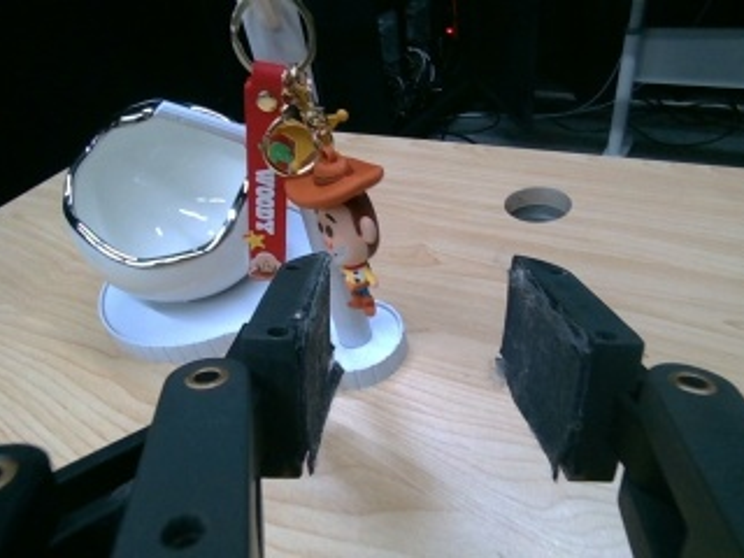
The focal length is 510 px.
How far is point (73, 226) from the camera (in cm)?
30.0
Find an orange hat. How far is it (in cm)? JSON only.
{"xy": [342, 175], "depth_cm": 19.1}
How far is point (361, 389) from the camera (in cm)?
28.4
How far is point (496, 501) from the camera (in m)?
0.224
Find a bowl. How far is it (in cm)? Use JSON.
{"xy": [154, 182], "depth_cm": 36.5}
